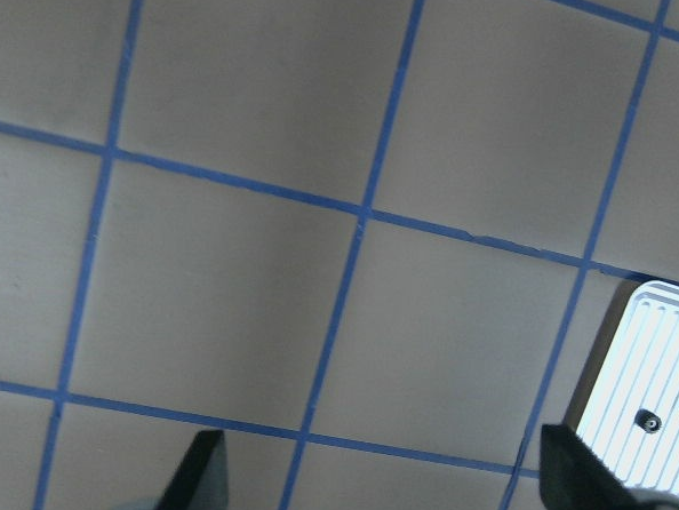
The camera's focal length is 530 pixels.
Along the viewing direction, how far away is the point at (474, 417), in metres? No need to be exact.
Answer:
about 0.57 meters
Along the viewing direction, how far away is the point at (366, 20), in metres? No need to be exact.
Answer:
about 0.47 meters
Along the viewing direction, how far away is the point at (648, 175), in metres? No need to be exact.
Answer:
about 0.53 meters
